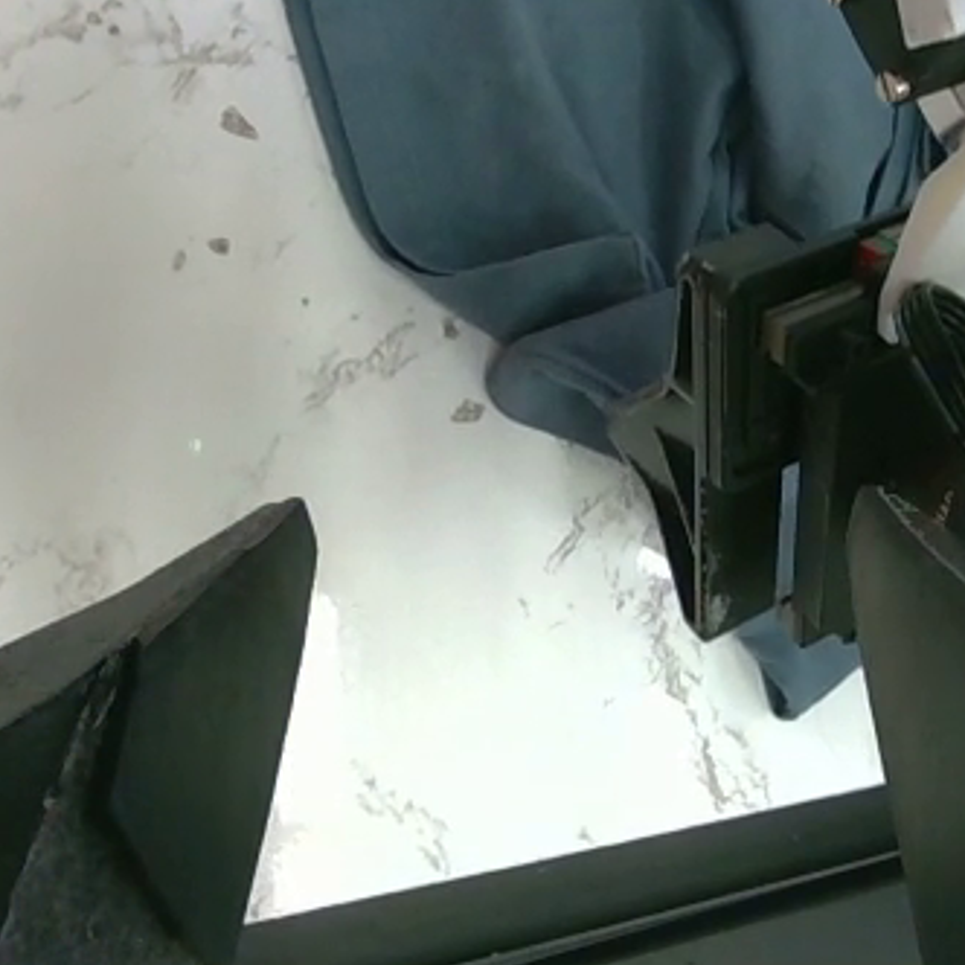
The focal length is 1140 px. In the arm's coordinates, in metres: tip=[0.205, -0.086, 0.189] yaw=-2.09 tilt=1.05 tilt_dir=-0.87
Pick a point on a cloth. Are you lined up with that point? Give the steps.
Cloth: at (576, 74)
Where the gripper would land, going straight down: (232, 500)
Gap right in the image ~ 0.102 m
Gap up in the image ~ 0.131 m
Image right, in the arm's axes = (cos(yaw), sin(yaw)) = (cos(-2.09), sin(-2.09)) = (-0.496, -0.868)
Image up, in the arm's axes = (-sin(yaw), cos(yaw)) = (0.868, -0.496)
Move = gap right * image right + gap up * image up = 0.102 * (-0.496, -0.868) + 0.131 * (0.868, -0.496) = (0.063, -0.154) m
Target = tip + move = (0.205, -0.086) + (0.063, -0.154) = (0.268, -0.240) m
Length of the move = sqrt(0.063**2 + (-0.154)**2) = 0.166 m
Lined up (within 0.02 m)? 0.166 >= 0.02, so no
